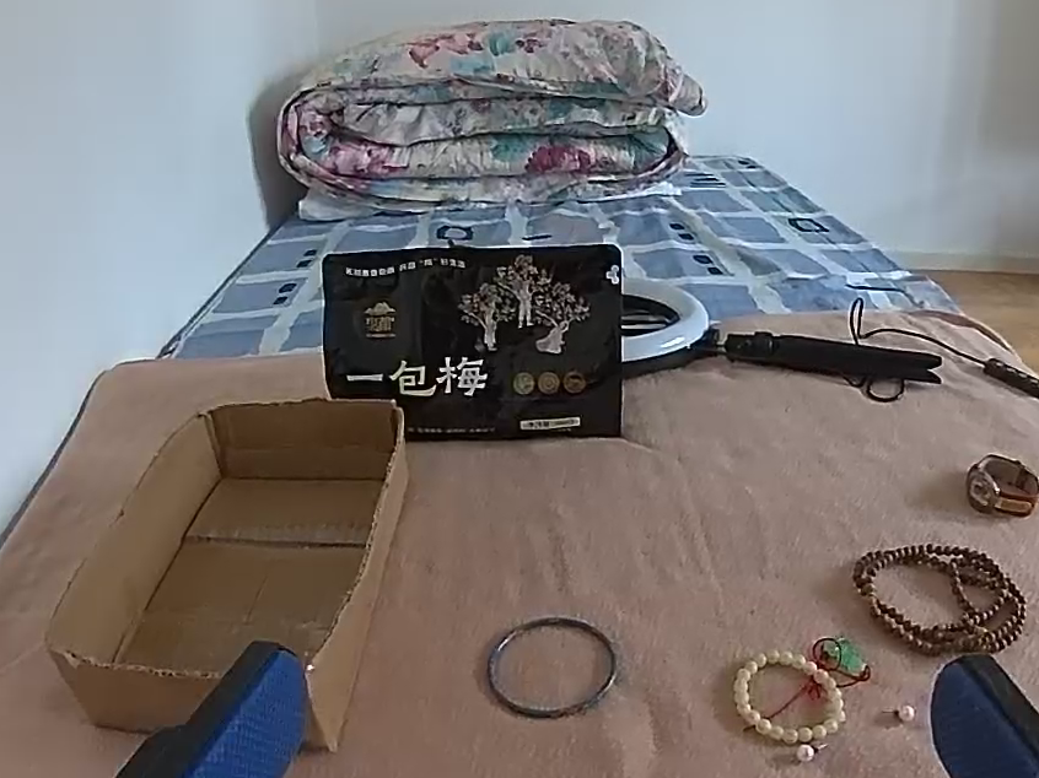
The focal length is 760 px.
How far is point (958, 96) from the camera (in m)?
1.743
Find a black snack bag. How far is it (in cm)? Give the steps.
Pixel: (488, 341)
Endpoints: (323, 343), (621, 340)
Apparent size = √((621 − 323)² + (343 − 340)²) = 298 px
Actual size ≈ 23.4 cm
Distance from the camera = focal length × actual size / apparent size = 760 × 23.4 / 298 = 59.7 cm
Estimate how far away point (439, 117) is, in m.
1.188
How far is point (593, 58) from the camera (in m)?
1.156
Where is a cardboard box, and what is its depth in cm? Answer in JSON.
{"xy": [256, 524], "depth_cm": 50.6}
